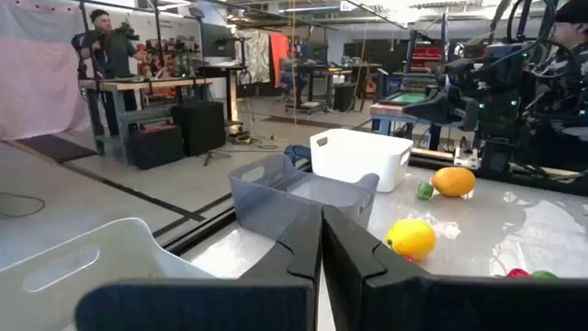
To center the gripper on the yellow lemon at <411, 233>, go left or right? right
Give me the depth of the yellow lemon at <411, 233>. 36.5 centimetres
